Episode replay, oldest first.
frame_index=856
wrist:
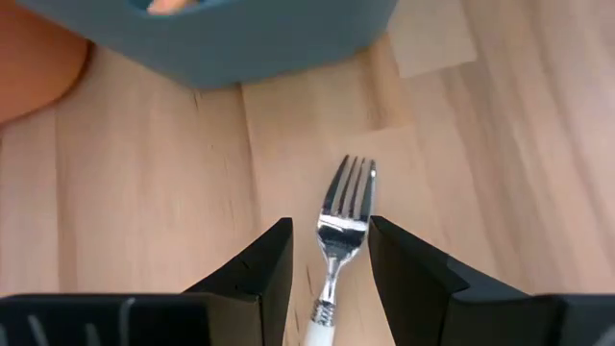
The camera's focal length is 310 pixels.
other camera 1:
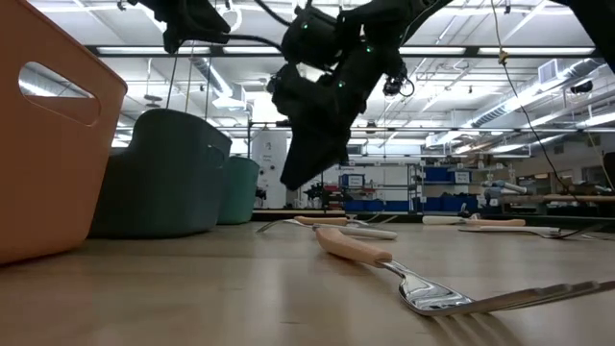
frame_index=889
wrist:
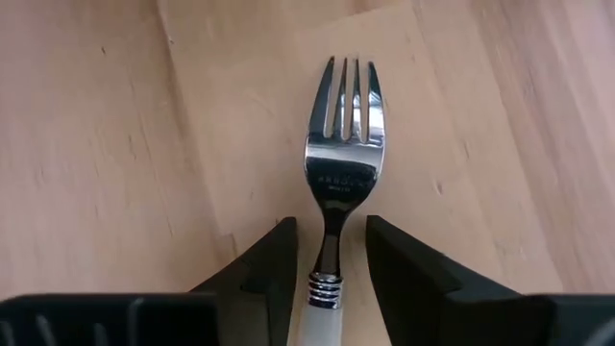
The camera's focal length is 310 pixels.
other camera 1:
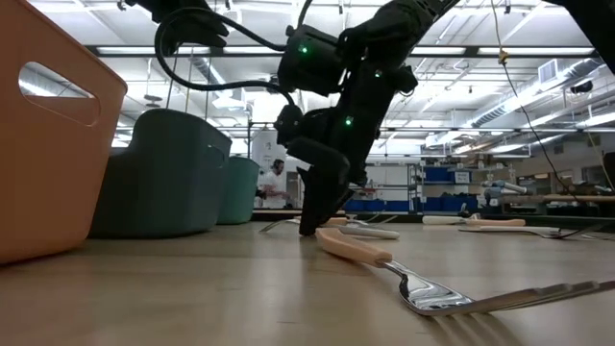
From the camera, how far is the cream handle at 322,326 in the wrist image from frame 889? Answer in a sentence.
The estimated depth of the cream handle at 322,326 in the wrist image from frame 889 from the camera is 86 mm.
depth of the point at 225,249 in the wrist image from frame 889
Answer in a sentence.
The estimated depth of the point at 225,249 in the wrist image from frame 889 from the camera is 92 mm.
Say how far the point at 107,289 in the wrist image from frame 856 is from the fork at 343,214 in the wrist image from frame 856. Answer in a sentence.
The distance of the point at 107,289 in the wrist image from frame 856 from the fork at 343,214 in the wrist image from frame 856 is about 147 mm.
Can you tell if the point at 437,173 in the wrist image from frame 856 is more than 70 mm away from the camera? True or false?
true
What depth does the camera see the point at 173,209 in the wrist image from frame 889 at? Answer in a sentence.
The range from the camera to the point at 173,209 in the wrist image from frame 889 is 94 mm.
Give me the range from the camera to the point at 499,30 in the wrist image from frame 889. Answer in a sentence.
The point at 499,30 in the wrist image from frame 889 is at a depth of 95 mm.
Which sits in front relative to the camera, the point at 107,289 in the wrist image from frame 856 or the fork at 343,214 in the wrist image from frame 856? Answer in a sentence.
Checking the point at 107,289 in the wrist image from frame 856 against the fork at 343,214 in the wrist image from frame 856, the one with less depth is the fork at 343,214 in the wrist image from frame 856.
